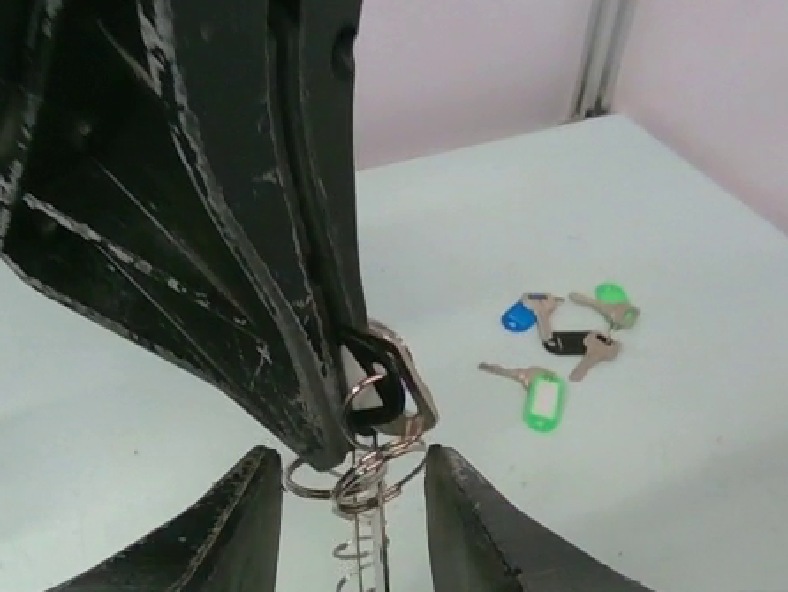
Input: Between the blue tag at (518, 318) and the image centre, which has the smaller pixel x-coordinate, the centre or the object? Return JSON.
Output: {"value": "the centre"}
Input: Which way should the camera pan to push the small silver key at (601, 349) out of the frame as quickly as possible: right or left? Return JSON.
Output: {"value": "left"}
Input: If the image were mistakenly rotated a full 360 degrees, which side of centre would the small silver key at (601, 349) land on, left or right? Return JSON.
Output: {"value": "right"}
